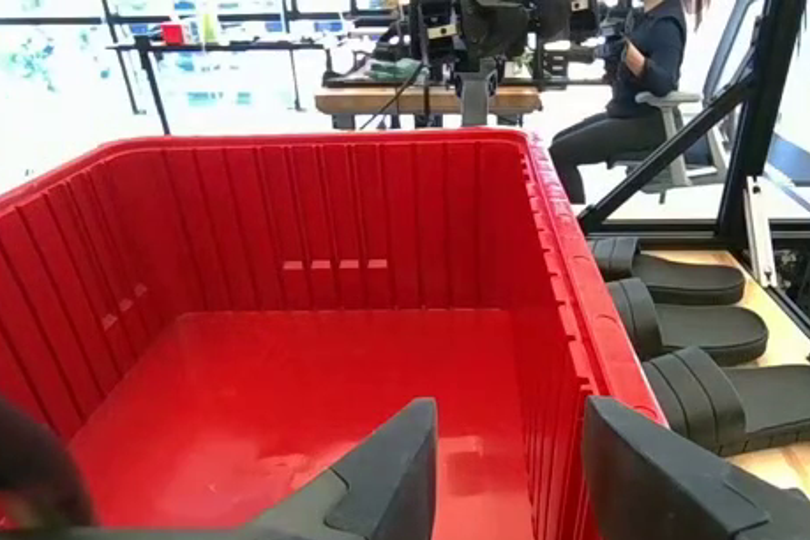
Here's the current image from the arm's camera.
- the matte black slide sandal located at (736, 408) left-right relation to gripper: right
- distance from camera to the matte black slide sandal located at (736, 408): 43.8 cm
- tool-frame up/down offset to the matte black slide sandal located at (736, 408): 15.6 cm down
